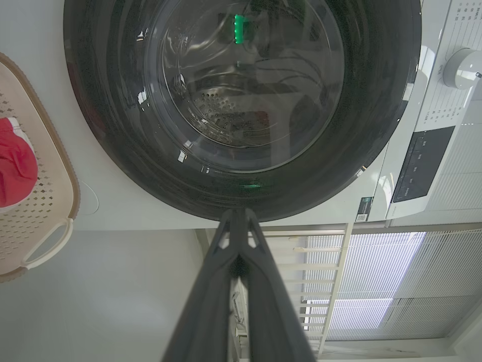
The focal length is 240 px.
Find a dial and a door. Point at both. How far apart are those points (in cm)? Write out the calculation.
Dial: at (464, 68), depth ≈ 35.1 cm
Door: at (368, 125), depth ≈ 37.5 cm
Gap across the image ≈ 16.2 cm
Depth gap = 37.5 - 35.1 = 2.4 cm
Straight-line distance = sqrt(gap across the image^2 + depth gap^2) = sqrt(16.2^2 + 2.4^2) = 16.4 cm
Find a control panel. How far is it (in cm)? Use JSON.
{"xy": [418, 161], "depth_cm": 45.5}
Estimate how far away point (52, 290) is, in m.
0.560
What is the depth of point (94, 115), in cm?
38.0
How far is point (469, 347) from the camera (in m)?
2.255
